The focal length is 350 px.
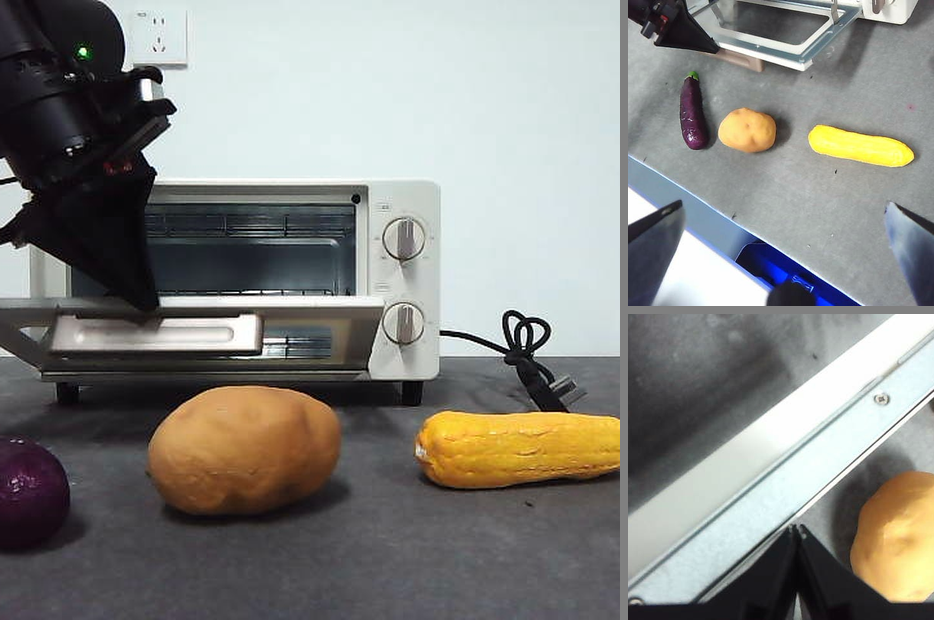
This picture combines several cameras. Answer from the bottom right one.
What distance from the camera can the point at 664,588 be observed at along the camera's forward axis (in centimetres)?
14.4

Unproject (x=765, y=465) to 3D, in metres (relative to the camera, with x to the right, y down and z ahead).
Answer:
(-0.007, -0.001, 0.161)

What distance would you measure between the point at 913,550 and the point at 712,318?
0.193 m

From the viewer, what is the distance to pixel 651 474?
0.706 feet

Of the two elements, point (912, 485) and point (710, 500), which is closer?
point (710, 500)

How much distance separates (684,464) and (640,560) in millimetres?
80

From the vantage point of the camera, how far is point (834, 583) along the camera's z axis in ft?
0.283

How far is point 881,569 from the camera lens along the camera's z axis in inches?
8.24

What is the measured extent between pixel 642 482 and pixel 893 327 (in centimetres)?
17.0

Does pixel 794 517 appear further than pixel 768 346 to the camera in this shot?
No

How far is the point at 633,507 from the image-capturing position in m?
0.209

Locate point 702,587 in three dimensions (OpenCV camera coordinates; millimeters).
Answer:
(-32, 49, 142)

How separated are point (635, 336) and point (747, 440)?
0.358ft

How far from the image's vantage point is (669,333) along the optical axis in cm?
22.2

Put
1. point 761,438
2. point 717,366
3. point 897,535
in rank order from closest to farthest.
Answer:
point 761,438 < point 897,535 < point 717,366

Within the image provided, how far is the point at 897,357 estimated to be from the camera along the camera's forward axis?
0.176 meters

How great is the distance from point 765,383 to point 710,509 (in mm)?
114

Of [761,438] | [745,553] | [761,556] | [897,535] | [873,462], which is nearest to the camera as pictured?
[761,556]

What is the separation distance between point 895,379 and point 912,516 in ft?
0.283

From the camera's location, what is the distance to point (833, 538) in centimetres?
25.0

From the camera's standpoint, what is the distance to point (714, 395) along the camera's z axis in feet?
0.751

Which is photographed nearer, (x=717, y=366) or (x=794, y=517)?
(x=794, y=517)

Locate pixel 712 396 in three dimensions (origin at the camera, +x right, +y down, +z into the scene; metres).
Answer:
(-0.044, -0.046, 0.228)
